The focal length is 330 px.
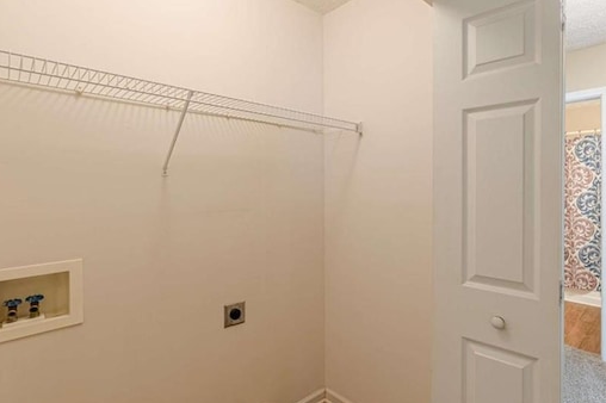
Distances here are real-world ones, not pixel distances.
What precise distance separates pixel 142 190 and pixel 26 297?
535mm

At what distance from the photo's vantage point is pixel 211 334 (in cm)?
165

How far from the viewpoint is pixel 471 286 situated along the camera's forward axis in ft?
3.83

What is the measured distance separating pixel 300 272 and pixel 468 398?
1054 millimetres

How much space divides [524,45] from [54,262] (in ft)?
5.79

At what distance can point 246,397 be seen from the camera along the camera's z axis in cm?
177

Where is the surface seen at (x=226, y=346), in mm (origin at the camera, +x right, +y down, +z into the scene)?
(-382, 726, 1701)

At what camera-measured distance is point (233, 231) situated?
1717mm

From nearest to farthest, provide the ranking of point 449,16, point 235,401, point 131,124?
point 449,16 < point 131,124 < point 235,401

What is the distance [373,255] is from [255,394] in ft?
3.20

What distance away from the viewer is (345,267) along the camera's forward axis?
6.61 feet

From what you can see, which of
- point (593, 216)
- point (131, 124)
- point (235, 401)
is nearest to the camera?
point (131, 124)

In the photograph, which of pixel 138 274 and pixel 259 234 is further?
pixel 259 234

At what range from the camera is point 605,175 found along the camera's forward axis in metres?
2.27

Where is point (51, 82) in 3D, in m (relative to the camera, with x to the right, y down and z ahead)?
(-0.90, -0.43, 1.22)

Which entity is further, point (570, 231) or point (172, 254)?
point (570, 231)

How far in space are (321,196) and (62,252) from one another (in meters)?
1.34

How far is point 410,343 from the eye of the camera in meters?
1.69

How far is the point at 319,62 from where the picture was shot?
6.85 ft

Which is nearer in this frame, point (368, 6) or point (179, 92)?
point (179, 92)

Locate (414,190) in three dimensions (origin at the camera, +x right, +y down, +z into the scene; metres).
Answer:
(0.56, -0.06, 1.66)

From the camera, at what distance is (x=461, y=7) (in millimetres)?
1157

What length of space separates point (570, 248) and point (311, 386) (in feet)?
10.8
